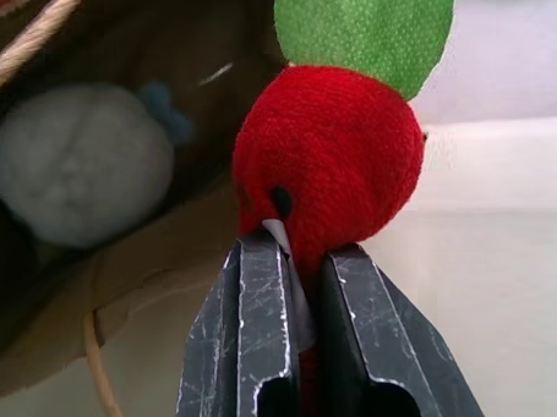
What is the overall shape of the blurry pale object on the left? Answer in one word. Round
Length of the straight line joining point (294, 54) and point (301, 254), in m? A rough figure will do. 0.05
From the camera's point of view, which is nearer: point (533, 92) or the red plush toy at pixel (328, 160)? red plush toy at pixel (328, 160)
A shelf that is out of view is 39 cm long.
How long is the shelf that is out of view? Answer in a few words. 39 cm
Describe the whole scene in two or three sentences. A gripper with scuffed dark jaws holds a soft red toy with a green leaf-like piece on top. To the left is an open brown container with a tan cord and a blurry, pale rounded object inside. The background on the right is a plain whitish surface.
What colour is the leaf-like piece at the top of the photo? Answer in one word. Green
